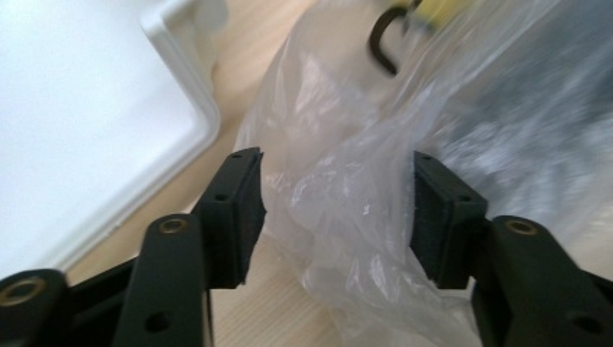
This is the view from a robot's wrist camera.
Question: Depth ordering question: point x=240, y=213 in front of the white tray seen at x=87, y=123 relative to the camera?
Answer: yes

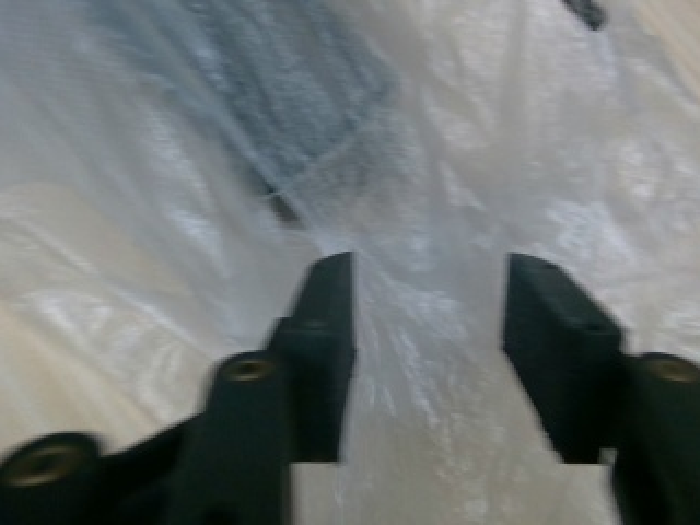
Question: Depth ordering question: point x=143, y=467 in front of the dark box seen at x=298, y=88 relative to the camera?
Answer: yes

